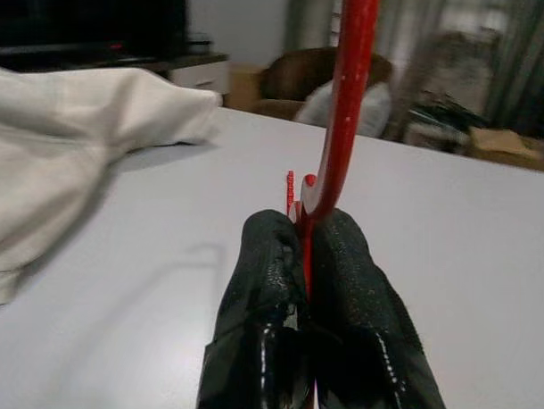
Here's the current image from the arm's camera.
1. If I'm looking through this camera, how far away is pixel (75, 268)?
25.5 cm
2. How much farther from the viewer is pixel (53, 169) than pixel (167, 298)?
5.9 cm
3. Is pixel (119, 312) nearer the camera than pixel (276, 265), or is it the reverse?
pixel (276, 265)
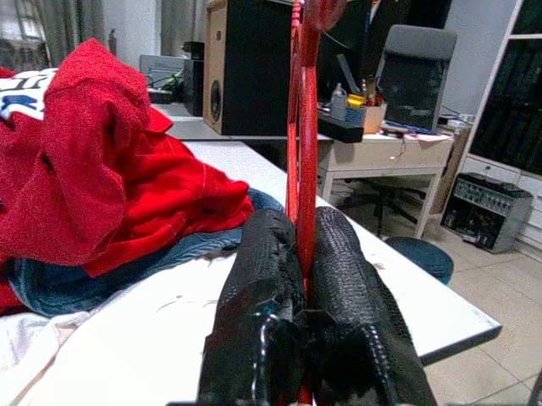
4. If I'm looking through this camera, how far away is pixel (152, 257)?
27.5 cm
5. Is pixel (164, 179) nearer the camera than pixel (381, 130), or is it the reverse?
pixel (164, 179)
